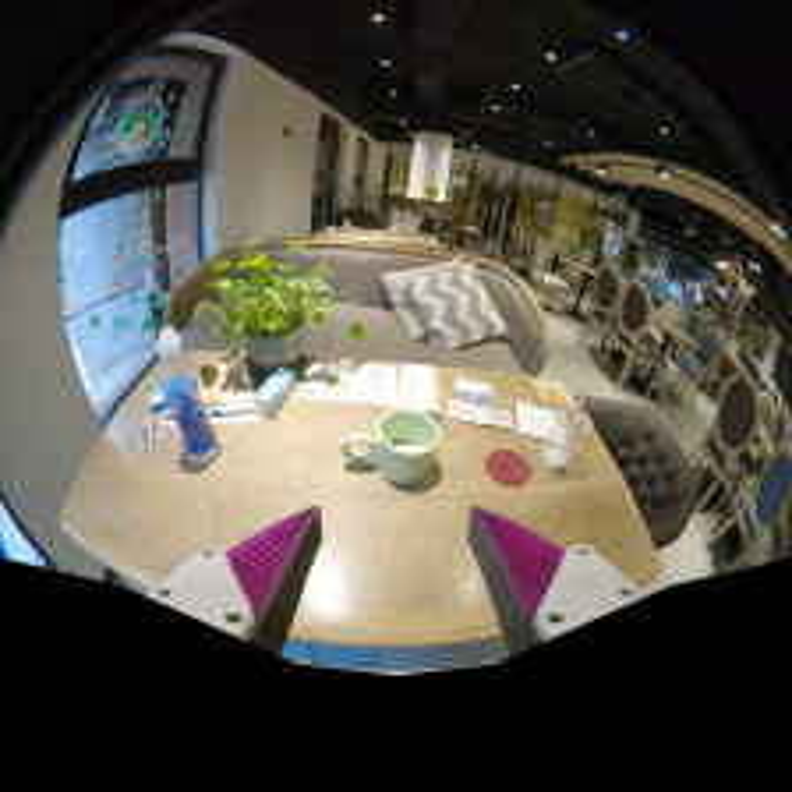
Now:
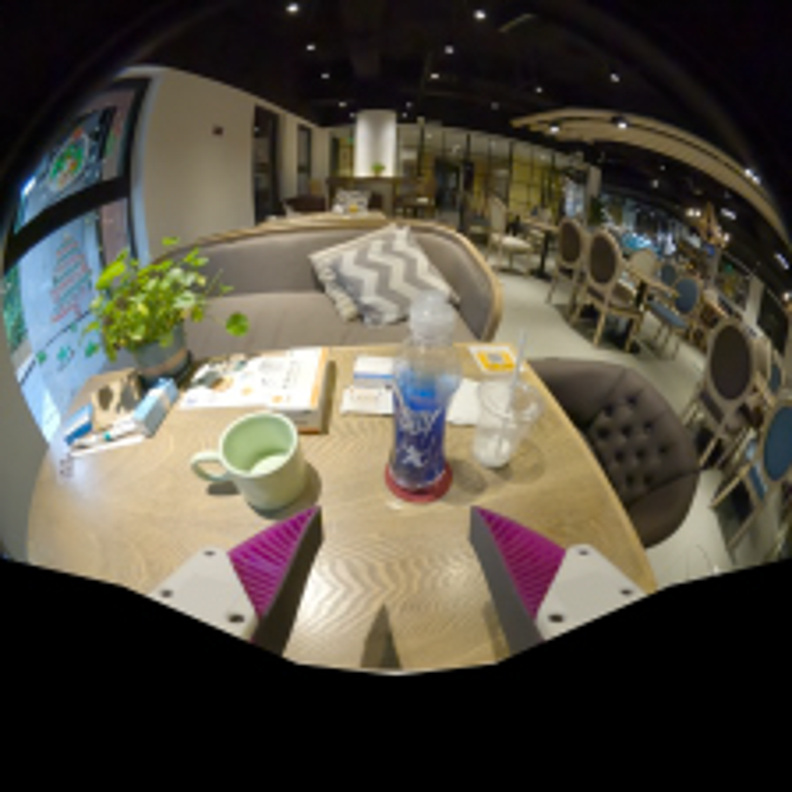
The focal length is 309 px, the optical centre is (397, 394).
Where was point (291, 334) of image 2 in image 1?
[365, 345]
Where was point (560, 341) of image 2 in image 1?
[589, 380]
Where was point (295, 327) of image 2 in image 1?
[367, 339]
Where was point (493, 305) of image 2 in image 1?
[542, 345]
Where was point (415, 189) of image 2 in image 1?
[464, 216]
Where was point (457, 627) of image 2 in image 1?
hidden
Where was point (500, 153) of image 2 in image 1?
[546, 189]
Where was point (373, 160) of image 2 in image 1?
[426, 183]
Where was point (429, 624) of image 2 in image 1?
hidden
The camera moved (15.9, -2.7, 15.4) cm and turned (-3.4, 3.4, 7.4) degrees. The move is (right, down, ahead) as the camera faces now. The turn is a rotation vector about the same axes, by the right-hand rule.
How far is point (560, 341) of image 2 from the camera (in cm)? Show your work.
In image 1: (589, 380)
Lens distortion: too large to triangulate
Estimated depth ≈ 230.3 cm
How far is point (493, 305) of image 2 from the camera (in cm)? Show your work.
In image 1: (542, 345)
Lens distortion: too large to triangulate
Estimated depth ≈ 107.2 cm
